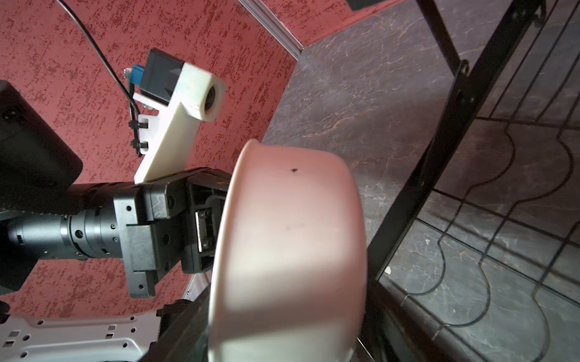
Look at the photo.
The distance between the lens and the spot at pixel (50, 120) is 46.5 cm.
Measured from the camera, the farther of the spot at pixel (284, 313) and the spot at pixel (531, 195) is the spot at pixel (531, 195).
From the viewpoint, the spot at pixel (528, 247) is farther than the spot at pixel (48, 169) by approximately 5.8 cm.
